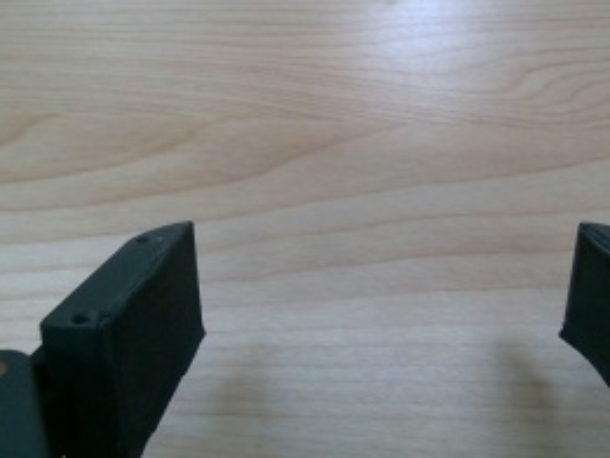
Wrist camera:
Is the point at (240, 254) nearer to the point the photo was taken from than the point at (8, 22)?
A: Yes B: No
A: Yes
Find the depth of the point at (461, 189).
A: 295 mm B: 137 mm C: 636 mm
B: 137 mm
Is the distance from the camera to the point at (73, 353) smaller than the distance from the camera to the point at (207, 238)?
A: Yes B: No
A: Yes
